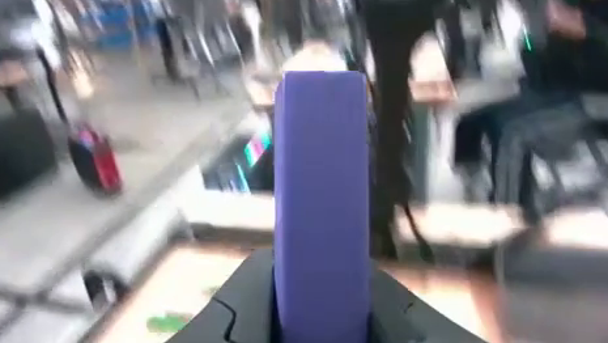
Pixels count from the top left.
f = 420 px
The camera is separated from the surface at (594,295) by 57.1 cm.
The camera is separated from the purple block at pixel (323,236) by 7.2 cm.
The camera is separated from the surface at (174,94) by 525.4 cm.
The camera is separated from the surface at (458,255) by 65.5 cm.
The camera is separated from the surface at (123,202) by 284.7 cm.
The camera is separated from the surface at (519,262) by 59.4 cm.
